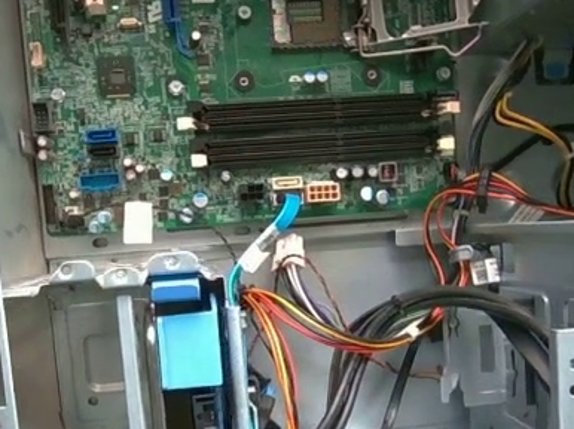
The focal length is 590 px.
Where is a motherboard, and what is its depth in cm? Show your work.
Position in the image: (204, 88)
Edges: (30, 82), (452, 59)
Size in the image = √((452 − 30)² + (82 − 59)²) = 423 px
True size ≈ 24.8 cm
Depth = focal length × true size ÷ size in the image = 590 × 24.8 ÷ 423 = 34.6 cm
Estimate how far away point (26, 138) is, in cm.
32.2
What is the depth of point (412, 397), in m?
0.38
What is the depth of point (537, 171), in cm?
37.6
